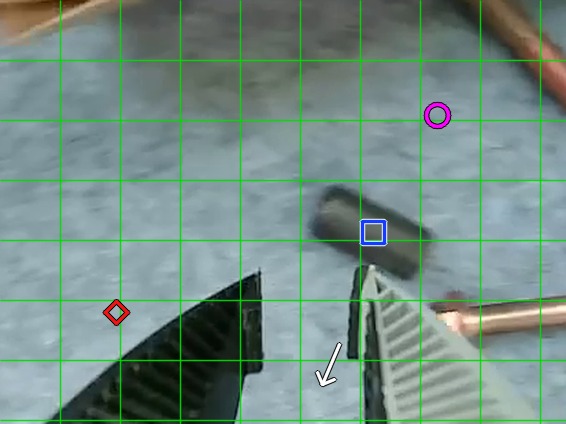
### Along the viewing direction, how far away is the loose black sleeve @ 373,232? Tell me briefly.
Along the camera's viewing axis, the loose black sleeve @ 373,232 is 17.5 centimetres out.

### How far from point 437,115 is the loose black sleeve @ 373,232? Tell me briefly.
The vector from the loose black sleeve @ 373,232 to point 437,115 has a length of 3.7 centimetres.

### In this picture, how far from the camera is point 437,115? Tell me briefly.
Point 437,115 appears at a camera distance of 17.1 centimetres.

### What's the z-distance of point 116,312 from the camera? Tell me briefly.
Point 116,312 sits 20.0 centimetres from the camera.

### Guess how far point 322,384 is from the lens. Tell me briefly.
Point 322,384 appears at a camera distance of 20.8 centimetres.

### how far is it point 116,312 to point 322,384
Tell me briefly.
The 3D distance between point 116,312 and point 322,384 comes to 7.1 centimetres.

